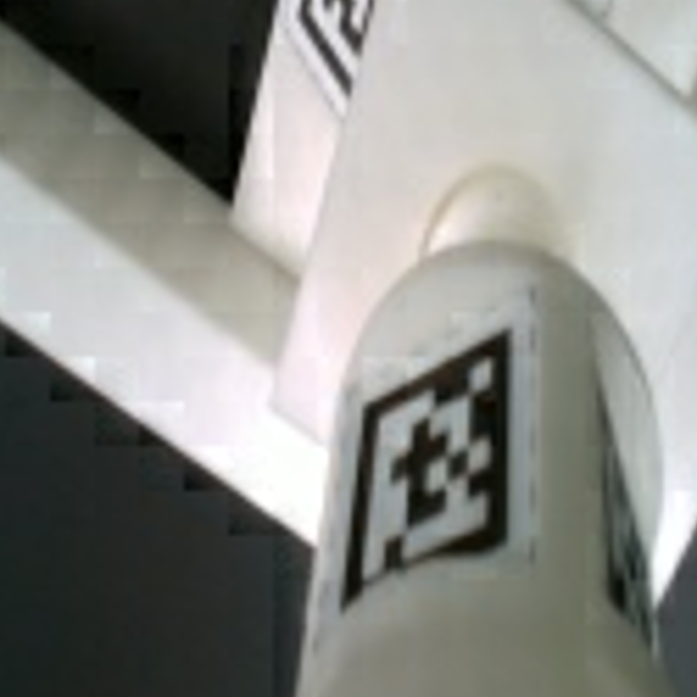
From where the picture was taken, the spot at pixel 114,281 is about 16.8 cm away.
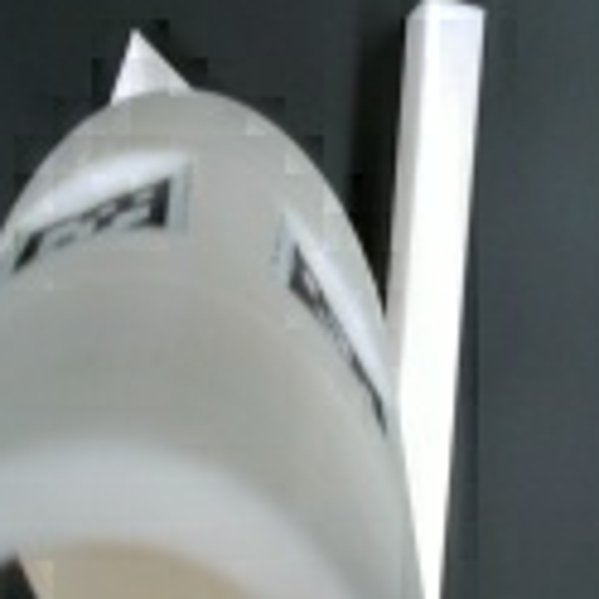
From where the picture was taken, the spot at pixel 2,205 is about 27.3 cm away.
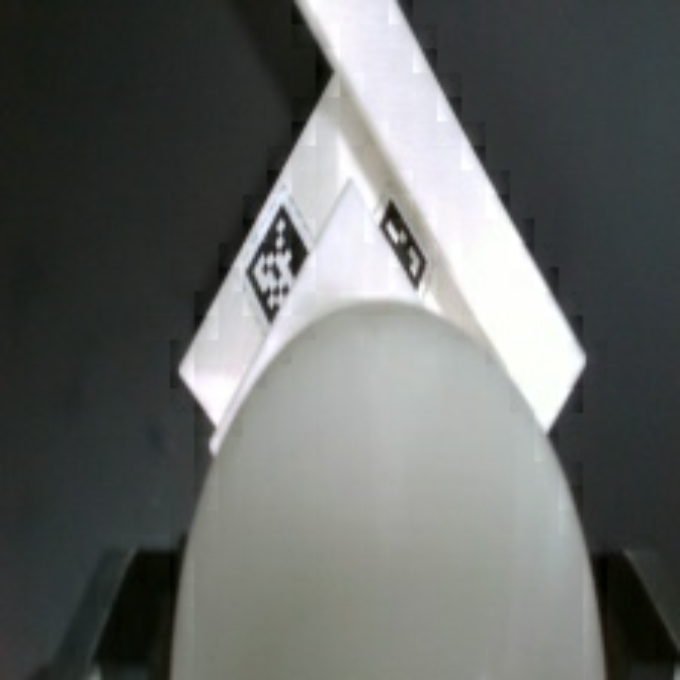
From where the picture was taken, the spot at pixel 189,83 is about 18.1 cm away.
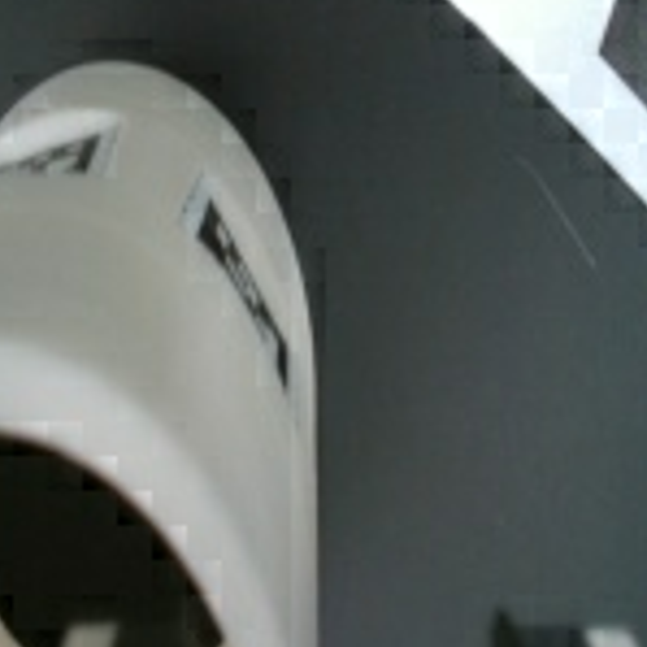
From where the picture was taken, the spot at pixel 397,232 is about 16.2 cm away.
